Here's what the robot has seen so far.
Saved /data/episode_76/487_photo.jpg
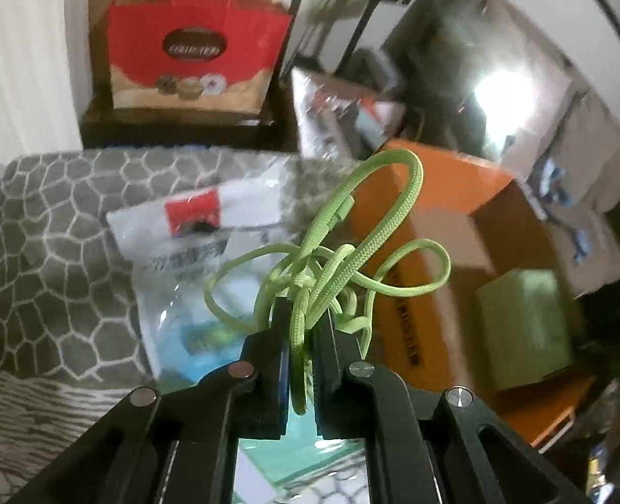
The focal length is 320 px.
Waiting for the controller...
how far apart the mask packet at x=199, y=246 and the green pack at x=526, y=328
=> 32 centimeters
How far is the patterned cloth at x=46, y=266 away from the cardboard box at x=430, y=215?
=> 43 centimeters
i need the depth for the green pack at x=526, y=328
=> 27 centimeters
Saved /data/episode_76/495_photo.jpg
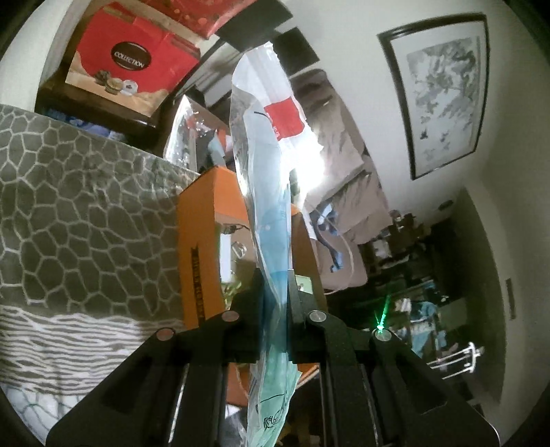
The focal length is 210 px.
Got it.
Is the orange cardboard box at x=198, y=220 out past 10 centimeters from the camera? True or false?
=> true
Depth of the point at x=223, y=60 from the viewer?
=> 77 centimeters
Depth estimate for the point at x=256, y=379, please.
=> 8 centimeters
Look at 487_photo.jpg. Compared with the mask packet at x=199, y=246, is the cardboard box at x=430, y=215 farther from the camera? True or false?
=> true
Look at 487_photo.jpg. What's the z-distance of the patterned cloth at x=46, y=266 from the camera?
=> 20 centimeters
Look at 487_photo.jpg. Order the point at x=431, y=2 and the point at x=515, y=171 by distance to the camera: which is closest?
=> the point at x=431, y=2
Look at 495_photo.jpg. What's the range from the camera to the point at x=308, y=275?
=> 42 centimeters
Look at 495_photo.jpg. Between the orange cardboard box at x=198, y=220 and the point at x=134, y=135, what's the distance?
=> 51 centimeters
